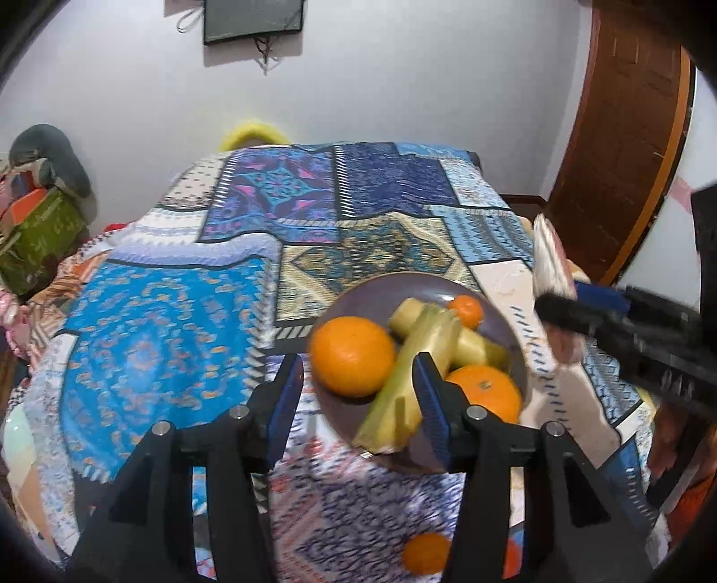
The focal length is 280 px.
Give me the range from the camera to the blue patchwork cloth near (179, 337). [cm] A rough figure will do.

about 21 centimetres

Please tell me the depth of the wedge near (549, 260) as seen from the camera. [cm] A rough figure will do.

about 13 centimetres

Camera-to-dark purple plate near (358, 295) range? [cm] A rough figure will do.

about 26 centimetres

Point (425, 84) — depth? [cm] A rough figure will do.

about 104 centimetres

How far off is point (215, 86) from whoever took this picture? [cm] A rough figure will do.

about 79 centimetres

